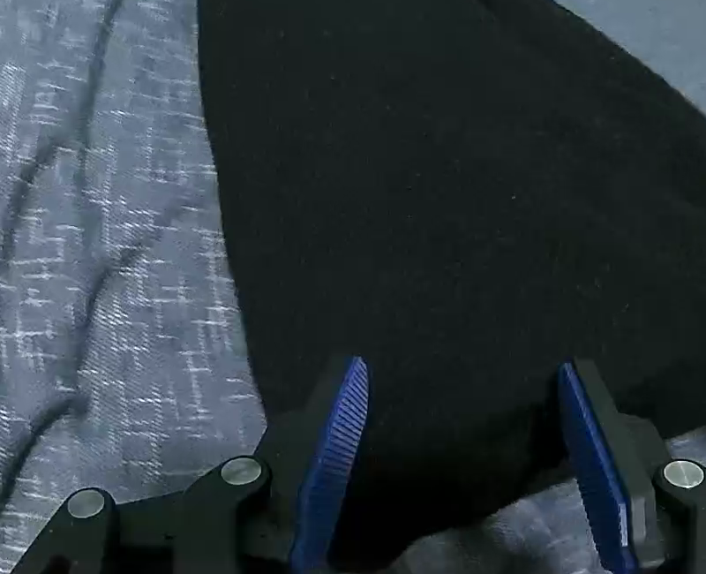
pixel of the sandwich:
No sandwich in view
